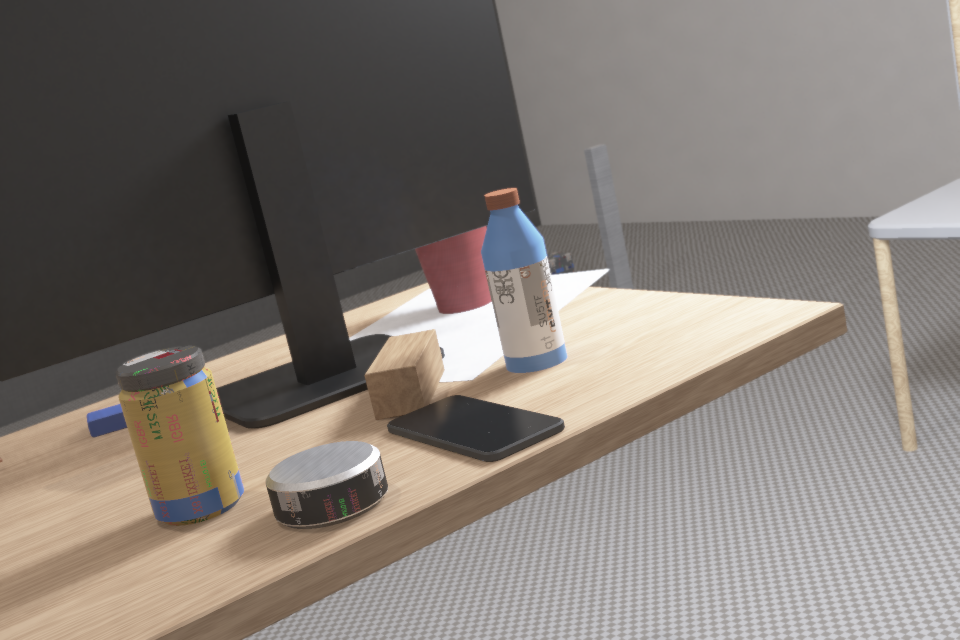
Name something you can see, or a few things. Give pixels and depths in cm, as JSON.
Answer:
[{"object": "cup", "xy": [456, 272], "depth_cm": 138.8}, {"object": "monitor", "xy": [237, 170], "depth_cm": 117.0}]

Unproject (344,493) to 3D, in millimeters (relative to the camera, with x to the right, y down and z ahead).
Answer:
(-95, 121, 852)

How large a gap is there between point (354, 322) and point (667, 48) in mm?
3718

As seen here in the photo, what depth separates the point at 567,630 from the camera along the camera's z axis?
6.574 ft

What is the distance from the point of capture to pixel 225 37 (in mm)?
1152

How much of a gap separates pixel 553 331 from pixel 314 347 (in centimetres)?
24.5

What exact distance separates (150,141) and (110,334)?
0.18m

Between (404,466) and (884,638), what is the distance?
3.658 ft

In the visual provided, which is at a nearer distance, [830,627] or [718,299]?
[718,299]

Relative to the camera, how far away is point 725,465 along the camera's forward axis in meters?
2.53

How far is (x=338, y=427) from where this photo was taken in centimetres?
108.0

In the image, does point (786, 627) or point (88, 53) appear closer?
point (88, 53)

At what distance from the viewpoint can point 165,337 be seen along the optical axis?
4.59 m

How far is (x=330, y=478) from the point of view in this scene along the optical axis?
85.0 cm

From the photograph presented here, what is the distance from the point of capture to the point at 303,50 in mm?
1195

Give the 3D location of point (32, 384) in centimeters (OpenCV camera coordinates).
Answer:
(-156.6, 22.6, 427.5)

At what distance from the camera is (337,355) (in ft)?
3.98

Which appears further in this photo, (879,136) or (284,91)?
(879,136)
